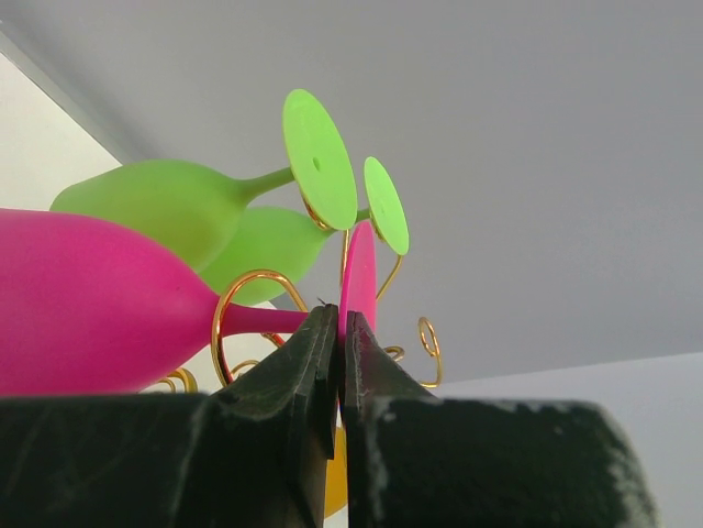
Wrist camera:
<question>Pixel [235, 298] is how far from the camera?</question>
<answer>0.344 m</answer>
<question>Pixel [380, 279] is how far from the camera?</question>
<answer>0.737 m</answer>
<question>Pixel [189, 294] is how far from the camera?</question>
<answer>0.155 m</answer>
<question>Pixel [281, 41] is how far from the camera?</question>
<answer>0.438 m</answer>
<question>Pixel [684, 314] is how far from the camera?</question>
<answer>0.767 m</answer>
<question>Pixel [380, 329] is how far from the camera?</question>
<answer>0.872 m</answer>
